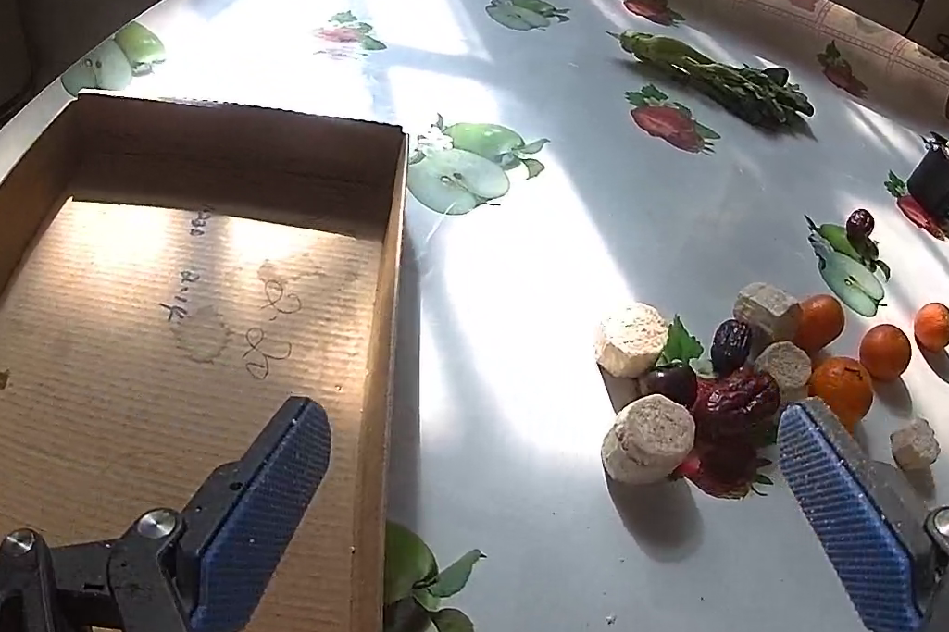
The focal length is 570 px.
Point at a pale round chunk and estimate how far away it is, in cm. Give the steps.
Position in the image: (631, 336)
Endpoints: (613, 376), (646, 304)
Apparent span = sqrt((646 - 613)^2 + (376 - 304)^2) = 79 px
Real span: about 3.5 cm
Depth = focal length * real span / apparent span = 570 * 3.5 / 79 = 25.3 cm
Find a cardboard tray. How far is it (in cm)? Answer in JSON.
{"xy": [168, 269], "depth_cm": 21.5}
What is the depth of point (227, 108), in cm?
25.1
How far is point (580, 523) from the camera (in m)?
0.196
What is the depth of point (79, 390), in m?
0.162
